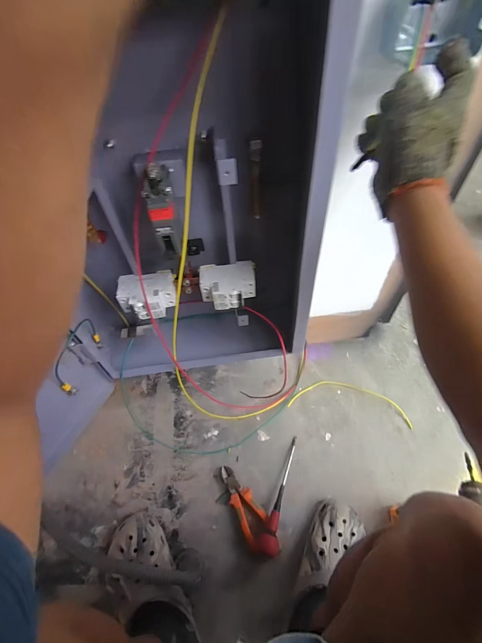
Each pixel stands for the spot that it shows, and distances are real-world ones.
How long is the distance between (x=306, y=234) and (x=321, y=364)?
1.629ft

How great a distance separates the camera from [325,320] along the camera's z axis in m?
0.768

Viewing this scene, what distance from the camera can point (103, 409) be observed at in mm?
702

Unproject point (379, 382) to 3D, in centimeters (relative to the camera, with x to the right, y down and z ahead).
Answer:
(34.5, 15.3, 75.1)

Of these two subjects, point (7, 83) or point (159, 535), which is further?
point (159, 535)

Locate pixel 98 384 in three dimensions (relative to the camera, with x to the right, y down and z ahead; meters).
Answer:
(-0.251, 0.110, 0.529)

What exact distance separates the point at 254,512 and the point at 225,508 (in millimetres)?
60

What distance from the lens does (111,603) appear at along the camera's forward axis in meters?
0.528

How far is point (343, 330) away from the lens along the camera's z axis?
30.10 inches

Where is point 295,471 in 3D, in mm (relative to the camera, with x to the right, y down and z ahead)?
(119, 325, 652)

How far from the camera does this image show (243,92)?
1.170ft

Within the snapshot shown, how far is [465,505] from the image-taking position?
0.909 feet

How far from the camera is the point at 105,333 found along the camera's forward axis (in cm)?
61.6

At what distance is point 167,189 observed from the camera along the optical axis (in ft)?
1.110

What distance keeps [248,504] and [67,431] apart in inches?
14.71

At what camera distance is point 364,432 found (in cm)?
69.5

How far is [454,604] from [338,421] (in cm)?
47.2

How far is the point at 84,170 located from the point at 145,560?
644mm

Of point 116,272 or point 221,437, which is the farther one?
point 221,437

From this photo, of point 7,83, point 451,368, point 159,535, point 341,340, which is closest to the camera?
point 7,83

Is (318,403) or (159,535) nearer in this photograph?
(159,535)

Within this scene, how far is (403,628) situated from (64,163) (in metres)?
0.406

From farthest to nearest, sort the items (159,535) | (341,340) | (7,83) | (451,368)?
(341,340), (159,535), (451,368), (7,83)
